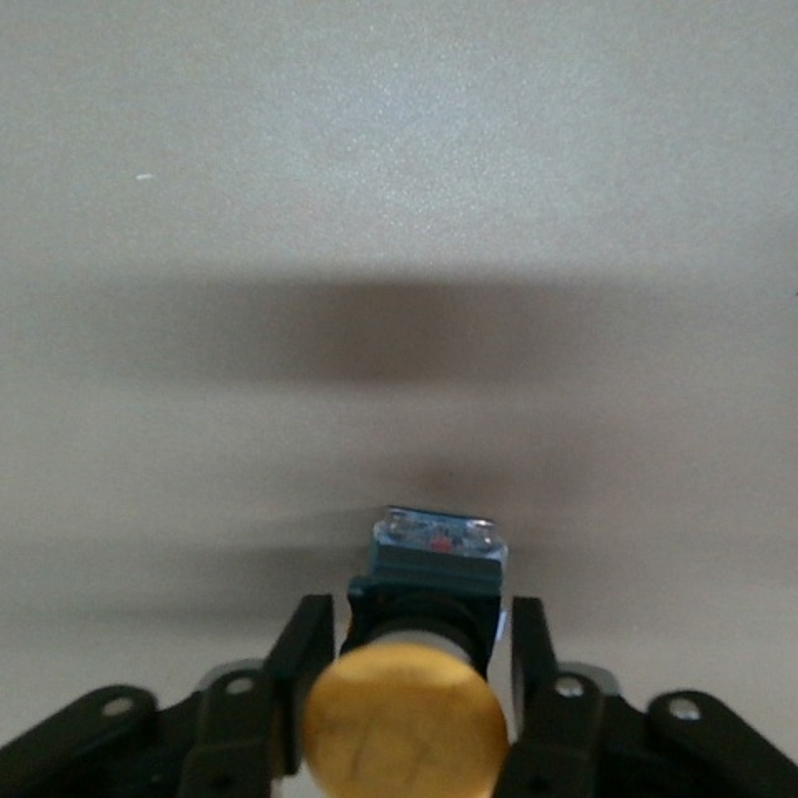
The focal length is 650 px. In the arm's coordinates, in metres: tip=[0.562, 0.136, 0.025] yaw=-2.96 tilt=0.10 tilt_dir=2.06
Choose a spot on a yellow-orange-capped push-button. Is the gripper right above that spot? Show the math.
Yellow-orange-capped push-button: pixel (409, 717)
Going straight down, the gripper lands at: (427, 579)
Error right in the image ≈ -0.001 m
Error up in the image ≈ 0.015 m (measured parallel to the ground, though from here the point appears below the landing spot)
Image right, in the arm's axes = (cos(yaw), sin(yaw)) = (cos(-2.96), sin(-2.96)) = (-0.984, -0.181)
Image up, in the arm's axes = (-sin(yaw), cos(yaw)) = (0.181, -0.984)
Move = error right × image right + error up × image up = -0.001 × (-0.984, -0.181) + 0.015 × (0.181, -0.984) = (0.004, -0.015) m
Target = tip + move = (0.562, 0.136) + (0.004, -0.015) = (0.566, 0.121) m
Distance to move = √(0.004² + (-0.015)²) = 0.016 m
Lined up (within 0.02 m)? 0.016 < 0.02, so yes
